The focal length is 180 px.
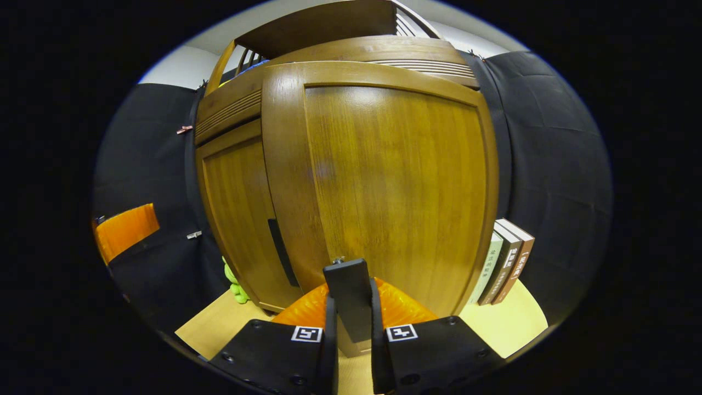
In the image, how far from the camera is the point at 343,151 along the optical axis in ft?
0.42

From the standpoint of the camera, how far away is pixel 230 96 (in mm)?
218

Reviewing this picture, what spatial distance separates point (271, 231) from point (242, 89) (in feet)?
0.99

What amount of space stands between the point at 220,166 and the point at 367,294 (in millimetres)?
342

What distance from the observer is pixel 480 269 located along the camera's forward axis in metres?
0.23

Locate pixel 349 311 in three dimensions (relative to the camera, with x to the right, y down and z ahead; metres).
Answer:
(-0.002, 0.084, 0.097)

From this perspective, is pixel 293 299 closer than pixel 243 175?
No

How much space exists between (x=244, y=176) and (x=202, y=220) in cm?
69.9

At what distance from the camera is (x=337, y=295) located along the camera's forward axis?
0.10 m

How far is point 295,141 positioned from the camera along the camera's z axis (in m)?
0.11

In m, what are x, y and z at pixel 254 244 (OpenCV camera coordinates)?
(-0.191, 0.095, 0.297)

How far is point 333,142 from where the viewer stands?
0.12 m

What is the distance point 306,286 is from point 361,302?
0.06m

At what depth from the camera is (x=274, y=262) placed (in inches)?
11.88

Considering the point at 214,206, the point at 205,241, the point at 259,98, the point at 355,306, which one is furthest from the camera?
the point at 205,241

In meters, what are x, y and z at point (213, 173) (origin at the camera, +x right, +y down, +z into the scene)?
(-0.282, -0.066, 0.271)

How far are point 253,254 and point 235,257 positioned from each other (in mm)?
84

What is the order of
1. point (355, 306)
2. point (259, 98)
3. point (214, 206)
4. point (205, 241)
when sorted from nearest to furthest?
point (355, 306), point (259, 98), point (214, 206), point (205, 241)

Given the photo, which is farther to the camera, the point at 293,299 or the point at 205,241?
the point at 205,241

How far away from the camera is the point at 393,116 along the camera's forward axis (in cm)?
12.7

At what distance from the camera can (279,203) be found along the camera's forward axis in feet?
0.39

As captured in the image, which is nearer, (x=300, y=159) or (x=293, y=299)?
(x=300, y=159)
